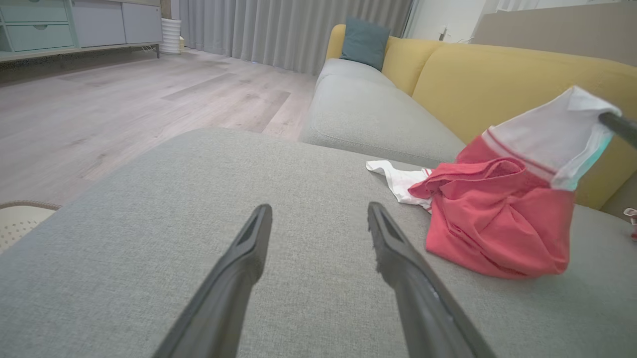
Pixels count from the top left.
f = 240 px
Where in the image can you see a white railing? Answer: Not in view
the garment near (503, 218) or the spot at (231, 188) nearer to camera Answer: The garment near (503, 218)
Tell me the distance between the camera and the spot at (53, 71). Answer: 1.599 m
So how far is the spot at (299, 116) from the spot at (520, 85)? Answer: 1.359 m
